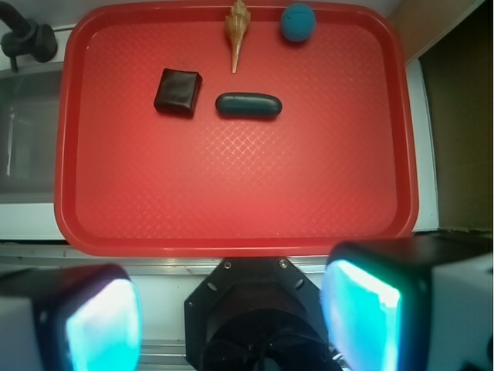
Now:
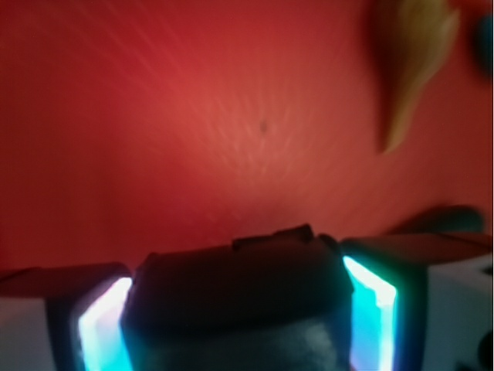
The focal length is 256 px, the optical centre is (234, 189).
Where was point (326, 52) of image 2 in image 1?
[198, 47]
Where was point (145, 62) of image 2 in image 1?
[139, 52]
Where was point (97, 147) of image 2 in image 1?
[121, 76]
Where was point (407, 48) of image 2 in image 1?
[228, 43]
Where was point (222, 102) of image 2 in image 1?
[163, 63]
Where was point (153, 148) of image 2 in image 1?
[139, 77]
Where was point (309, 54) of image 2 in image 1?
[192, 48]
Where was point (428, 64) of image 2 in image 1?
[235, 46]
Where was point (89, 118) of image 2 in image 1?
[120, 67]
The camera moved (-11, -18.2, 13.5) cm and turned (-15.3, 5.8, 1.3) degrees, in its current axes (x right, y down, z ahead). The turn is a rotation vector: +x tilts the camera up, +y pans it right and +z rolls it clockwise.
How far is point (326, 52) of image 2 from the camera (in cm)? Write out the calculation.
Same point in image 1: (198, 47)
Lens distortion: small
With the camera's turn undone = (198, 47) rotated by (15.3, -5.8, -1.3) degrees = (155, -65)
Parallax in x = 155 - 326 = -171 px
Pixels from centre = 155 - 234 = -79 px
Depth = (focal length * move right - pixels from centre * move ahead) / parallax = (256 * (-11) - (-79) * 13.5) / (-171) = (-2816 - (-1066.5)) / (-171) = -1749.5 / (-171) = 10.2 cm
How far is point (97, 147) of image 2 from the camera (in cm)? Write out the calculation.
Same point in image 1: (121, 76)
Lens distortion: small
With the camera's turn undone = (121, 76) rotated by (15.3, -5.8, -1.3) degrees = (59, -26)
Parallax in y = -26 - 147 = -173 px
Pixels from centre = -26 - 189 = -215 px
Depth = (focal length * move down - pixels from centre * move ahead) / parallax = (256 * (-18.2) - (-215) * 13.5) / (-173) = (-4659.2 - (-2902.5)) / (-173) = -1756.7 / (-173) = 10.2 cm
